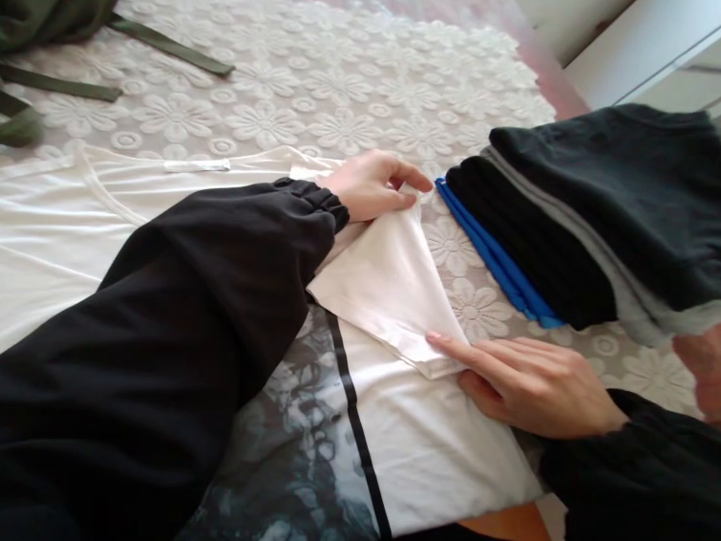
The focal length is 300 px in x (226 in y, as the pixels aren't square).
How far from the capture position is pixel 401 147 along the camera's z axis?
16.12 inches

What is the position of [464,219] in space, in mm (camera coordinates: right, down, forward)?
(112, -73, 375)

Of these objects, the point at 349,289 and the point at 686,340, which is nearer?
the point at 349,289

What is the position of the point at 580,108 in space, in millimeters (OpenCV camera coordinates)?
(326, -323, 572)

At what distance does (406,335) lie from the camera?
28.5 centimetres

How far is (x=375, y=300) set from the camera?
0.954ft

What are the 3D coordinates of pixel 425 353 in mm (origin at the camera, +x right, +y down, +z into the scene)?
(57, 101, 276)

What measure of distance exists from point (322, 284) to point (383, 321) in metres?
0.073

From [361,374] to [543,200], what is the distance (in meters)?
0.276

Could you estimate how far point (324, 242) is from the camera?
0.226 metres

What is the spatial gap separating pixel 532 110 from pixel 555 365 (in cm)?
50.4

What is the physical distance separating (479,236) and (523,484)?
1.025ft

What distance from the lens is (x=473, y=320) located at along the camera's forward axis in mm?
326

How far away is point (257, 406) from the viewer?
0.217 metres

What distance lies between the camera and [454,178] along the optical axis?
37.7cm

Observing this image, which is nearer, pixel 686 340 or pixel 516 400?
pixel 516 400

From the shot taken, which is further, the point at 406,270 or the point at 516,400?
the point at 406,270

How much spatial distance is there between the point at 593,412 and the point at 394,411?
144 millimetres

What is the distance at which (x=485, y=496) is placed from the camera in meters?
0.244

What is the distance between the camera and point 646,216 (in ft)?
0.998

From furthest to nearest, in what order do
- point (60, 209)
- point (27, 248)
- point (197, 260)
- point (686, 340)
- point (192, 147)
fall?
point (686, 340) → point (192, 147) → point (60, 209) → point (27, 248) → point (197, 260)

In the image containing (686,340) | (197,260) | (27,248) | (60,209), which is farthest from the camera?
(686,340)

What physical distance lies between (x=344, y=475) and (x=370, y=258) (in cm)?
25.0
